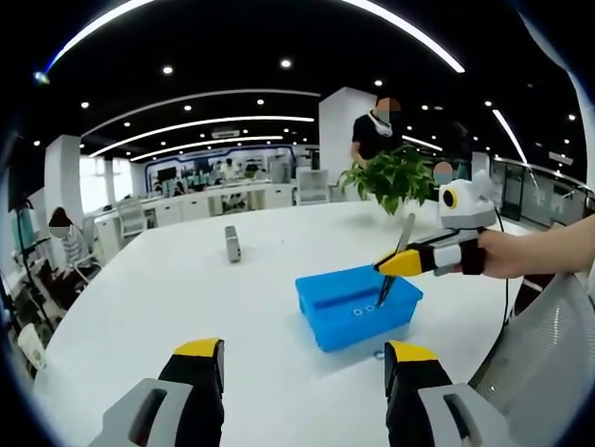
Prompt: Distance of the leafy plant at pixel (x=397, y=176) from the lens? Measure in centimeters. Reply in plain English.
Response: From where the picture was taken, the leafy plant at pixel (x=397, y=176) is about 64.9 cm away.

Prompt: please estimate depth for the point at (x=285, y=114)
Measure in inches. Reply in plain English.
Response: The point at (x=285, y=114) appears at a camera distance of 183.7 in.

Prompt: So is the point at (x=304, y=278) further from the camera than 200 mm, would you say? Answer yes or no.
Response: yes

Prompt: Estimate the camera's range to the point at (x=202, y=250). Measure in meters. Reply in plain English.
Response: Looking through the camera, the point at (x=202, y=250) is about 0.584 m away.

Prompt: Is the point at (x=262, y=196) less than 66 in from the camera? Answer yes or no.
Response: no

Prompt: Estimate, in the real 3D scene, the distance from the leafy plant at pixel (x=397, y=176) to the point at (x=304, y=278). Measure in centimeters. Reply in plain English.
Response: The actual distance between the leafy plant at pixel (x=397, y=176) and the point at (x=304, y=278) is close to 55.2 cm.

